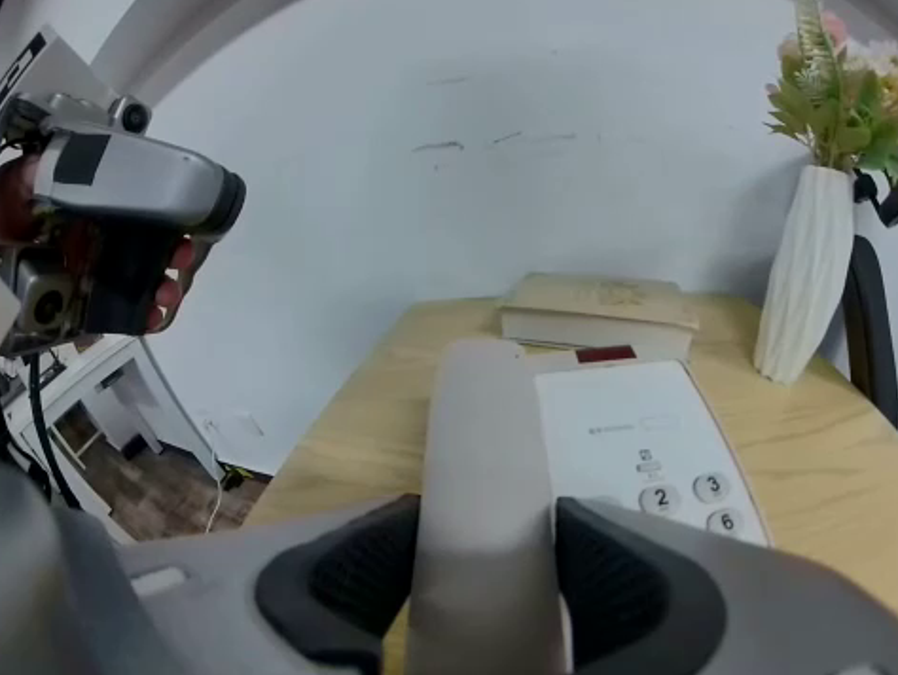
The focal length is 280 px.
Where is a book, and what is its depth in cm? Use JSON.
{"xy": [548, 310], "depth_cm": 31.2}
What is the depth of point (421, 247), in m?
0.470
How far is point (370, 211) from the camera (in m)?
0.443
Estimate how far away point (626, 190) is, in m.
0.386
